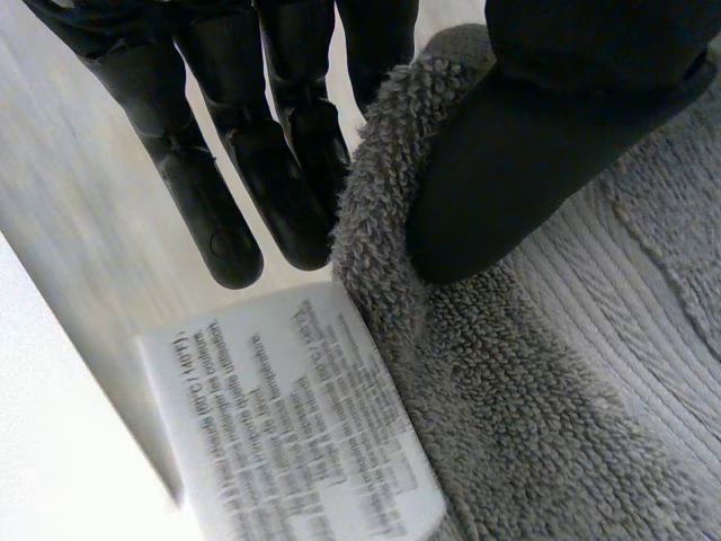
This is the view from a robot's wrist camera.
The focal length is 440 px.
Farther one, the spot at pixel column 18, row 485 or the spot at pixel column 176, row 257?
spot at pixel column 176, row 257
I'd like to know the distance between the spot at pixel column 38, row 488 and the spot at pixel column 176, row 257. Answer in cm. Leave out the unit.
27.1
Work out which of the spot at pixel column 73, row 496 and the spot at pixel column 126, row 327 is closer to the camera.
spot at pixel column 73, row 496
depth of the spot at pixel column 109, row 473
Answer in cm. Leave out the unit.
48.0
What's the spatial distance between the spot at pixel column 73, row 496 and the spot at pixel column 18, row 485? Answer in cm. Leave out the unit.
5.6
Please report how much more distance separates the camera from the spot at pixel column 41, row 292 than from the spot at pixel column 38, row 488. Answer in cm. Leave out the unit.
12.5
